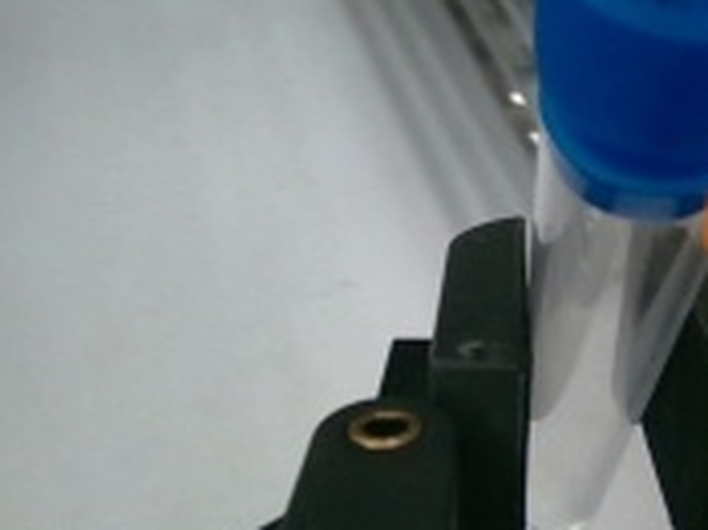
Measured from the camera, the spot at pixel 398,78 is 30.6 centimetres away.
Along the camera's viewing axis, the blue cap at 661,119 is 4.4 centimetres out.
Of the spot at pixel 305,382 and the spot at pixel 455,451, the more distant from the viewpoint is the spot at pixel 305,382.
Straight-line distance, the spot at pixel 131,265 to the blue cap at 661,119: 26.2 centimetres.
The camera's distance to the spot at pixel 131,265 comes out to 29.2 centimetres.
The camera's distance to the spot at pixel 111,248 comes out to 29.6 centimetres.
